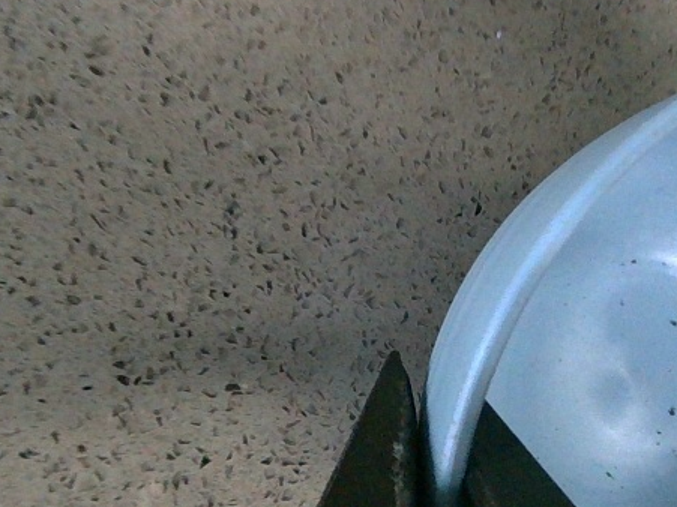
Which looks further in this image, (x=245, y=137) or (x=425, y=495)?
(x=245, y=137)

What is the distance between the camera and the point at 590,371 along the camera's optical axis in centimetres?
13.7

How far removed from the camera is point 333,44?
145 millimetres

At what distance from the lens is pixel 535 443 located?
0.132 meters

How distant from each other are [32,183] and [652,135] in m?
0.116

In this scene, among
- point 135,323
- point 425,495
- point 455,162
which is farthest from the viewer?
point 455,162

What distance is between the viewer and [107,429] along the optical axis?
0.417 feet

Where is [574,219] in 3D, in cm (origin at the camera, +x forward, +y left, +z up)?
(7.0, -2.8, 0.4)

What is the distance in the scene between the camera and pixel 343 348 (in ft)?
0.461

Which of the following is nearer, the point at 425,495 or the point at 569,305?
the point at 425,495

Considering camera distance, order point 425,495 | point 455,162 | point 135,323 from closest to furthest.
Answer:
1. point 425,495
2. point 135,323
3. point 455,162

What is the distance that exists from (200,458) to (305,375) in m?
0.029

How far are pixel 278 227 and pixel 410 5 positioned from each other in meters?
0.066

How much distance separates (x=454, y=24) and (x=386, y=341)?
8.3cm

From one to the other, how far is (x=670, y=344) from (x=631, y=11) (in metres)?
0.096

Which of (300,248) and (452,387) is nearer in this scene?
(452,387)

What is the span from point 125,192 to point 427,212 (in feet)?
0.231

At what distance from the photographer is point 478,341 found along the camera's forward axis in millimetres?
73

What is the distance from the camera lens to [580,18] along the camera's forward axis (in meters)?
0.163

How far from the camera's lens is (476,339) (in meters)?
0.074

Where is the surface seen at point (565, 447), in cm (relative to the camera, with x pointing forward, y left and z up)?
(13.5, -5.2, -4.4)

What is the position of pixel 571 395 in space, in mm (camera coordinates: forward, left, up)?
(137, -54, -33)

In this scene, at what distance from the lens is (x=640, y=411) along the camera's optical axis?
140mm
